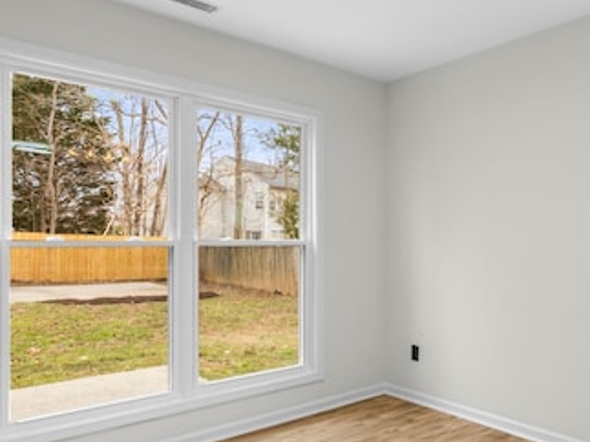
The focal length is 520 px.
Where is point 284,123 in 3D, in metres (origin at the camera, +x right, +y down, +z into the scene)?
(-0.04, -0.72, 4.07)

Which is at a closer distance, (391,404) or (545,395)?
(545,395)

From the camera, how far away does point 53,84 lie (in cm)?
328

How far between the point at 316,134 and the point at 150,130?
1200 mm

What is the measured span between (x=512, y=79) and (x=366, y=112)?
133 centimetres

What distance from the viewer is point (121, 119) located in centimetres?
346

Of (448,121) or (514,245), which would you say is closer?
(514,245)

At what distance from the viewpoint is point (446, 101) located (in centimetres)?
391

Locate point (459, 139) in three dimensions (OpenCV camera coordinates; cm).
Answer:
(125, -62, 377)

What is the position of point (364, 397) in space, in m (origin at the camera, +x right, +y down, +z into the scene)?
(0.58, 1.47, 4.15)

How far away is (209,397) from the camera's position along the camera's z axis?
3487mm

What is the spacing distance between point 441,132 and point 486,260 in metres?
1.09

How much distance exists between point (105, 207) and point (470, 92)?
255 centimetres

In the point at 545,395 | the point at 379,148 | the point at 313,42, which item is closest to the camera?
the point at 545,395

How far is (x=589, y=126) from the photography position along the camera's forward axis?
2869 millimetres

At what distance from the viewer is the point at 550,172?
121 inches

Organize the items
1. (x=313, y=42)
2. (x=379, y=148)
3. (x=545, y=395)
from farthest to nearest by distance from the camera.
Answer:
(x=379, y=148), (x=313, y=42), (x=545, y=395)

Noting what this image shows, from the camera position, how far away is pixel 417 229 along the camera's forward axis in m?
4.12

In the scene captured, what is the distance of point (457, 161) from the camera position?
149 inches

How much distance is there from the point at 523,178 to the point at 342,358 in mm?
2003

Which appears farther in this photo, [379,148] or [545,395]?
[379,148]

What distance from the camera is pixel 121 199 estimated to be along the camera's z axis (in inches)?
135

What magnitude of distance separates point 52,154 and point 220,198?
3.19 ft
